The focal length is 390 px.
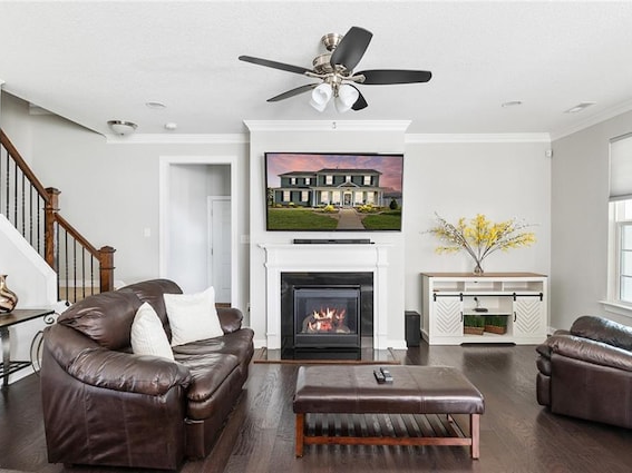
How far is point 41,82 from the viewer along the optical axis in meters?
3.38

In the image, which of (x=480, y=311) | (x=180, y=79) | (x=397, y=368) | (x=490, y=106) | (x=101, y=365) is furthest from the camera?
(x=480, y=311)

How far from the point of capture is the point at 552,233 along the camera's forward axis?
512cm

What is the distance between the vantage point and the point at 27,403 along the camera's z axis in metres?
3.09

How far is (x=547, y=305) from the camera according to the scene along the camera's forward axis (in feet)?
16.9

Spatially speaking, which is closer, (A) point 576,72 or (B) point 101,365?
(B) point 101,365

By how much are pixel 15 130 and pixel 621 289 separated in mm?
7510

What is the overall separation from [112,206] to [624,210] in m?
6.16

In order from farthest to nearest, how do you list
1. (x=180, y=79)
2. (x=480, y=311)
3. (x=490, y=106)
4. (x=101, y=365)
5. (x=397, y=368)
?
(x=480, y=311) > (x=490, y=106) > (x=180, y=79) > (x=397, y=368) > (x=101, y=365)

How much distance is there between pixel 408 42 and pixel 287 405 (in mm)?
2856

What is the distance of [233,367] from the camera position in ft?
9.04

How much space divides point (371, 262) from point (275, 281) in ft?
3.80

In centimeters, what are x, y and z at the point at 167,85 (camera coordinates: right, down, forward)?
(-130, -133, 339)

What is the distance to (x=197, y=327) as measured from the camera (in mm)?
3260

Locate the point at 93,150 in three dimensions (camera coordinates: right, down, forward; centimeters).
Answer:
(-301, -116, 525)

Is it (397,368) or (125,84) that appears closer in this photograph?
(397,368)

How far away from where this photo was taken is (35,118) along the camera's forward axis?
5250mm

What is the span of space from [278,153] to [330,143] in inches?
25.3

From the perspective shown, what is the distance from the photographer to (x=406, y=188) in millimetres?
5210

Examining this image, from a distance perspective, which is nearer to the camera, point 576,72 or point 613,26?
point 613,26

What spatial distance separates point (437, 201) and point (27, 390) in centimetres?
488

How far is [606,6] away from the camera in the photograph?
221 centimetres

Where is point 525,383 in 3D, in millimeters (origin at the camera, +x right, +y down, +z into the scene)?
(1942, 1363, 3553)
